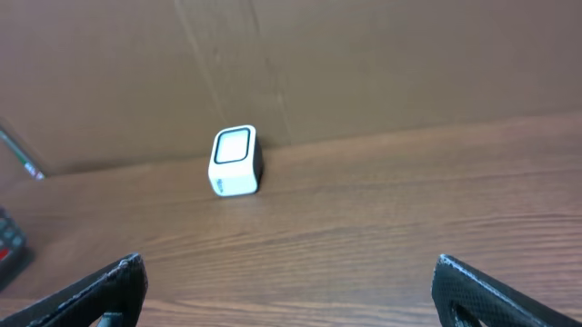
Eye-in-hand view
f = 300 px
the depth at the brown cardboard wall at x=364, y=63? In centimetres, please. about 54.8 centimetres
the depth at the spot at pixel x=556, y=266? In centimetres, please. about 32.2 centimetres
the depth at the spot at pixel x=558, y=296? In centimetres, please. about 29.9 centimetres
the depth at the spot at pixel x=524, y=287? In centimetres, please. about 31.3 centimetres
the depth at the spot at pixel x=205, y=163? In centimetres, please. about 70.6 centimetres
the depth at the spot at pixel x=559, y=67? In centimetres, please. about 49.5 centimetres
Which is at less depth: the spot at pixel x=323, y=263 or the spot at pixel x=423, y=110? the spot at pixel x=323, y=263
